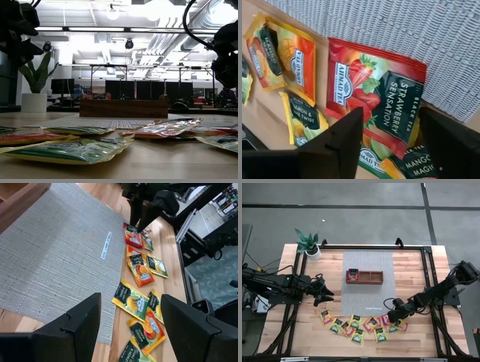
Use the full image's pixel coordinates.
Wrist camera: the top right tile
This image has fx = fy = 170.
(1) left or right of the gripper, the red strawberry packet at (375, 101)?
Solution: left
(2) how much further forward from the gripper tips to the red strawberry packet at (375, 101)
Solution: 0.9 centimetres
